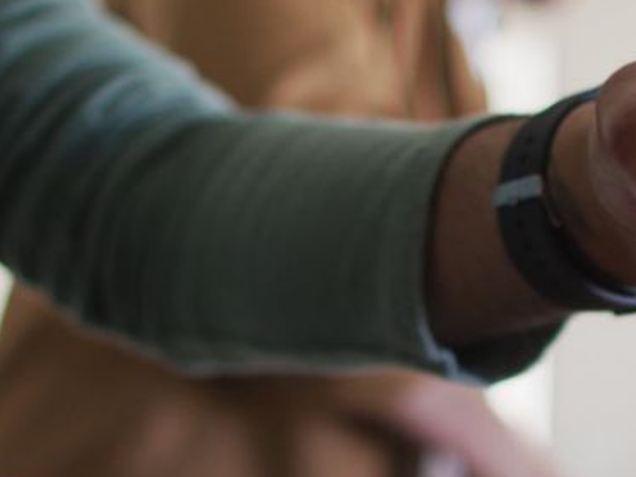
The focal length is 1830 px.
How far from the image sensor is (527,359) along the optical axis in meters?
0.67

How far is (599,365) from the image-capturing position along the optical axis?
5.45m

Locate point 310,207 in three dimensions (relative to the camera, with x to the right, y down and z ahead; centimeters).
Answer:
(0, -1, 73)

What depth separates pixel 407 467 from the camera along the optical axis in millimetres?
1216

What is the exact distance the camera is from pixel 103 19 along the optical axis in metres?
0.90

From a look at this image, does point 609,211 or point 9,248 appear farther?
point 9,248

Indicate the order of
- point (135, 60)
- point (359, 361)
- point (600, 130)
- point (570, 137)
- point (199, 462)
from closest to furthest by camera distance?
point (600, 130)
point (570, 137)
point (359, 361)
point (135, 60)
point (199, 462)

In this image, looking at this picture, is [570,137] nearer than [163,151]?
Yes

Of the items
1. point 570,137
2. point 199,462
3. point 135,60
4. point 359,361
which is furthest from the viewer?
point 199,462

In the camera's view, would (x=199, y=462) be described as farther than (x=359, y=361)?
Yes

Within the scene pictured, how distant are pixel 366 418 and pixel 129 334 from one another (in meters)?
0.37

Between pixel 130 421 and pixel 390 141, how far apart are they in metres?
0.48

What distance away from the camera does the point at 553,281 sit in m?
0.60

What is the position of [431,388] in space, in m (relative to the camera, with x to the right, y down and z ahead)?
(0.07, 0.10, 1.17)

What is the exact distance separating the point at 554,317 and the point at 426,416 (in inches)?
21.0

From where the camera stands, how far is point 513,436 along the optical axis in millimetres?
1267

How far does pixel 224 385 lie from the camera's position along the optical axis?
3.79 ft

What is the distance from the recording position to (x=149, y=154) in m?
0.81

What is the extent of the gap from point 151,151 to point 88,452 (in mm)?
397

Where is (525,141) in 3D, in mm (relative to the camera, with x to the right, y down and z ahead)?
(69, -32, 605)

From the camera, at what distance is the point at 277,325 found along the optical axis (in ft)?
2.46

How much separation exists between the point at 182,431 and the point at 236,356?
0.38m

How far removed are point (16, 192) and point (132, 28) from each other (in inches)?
17.8
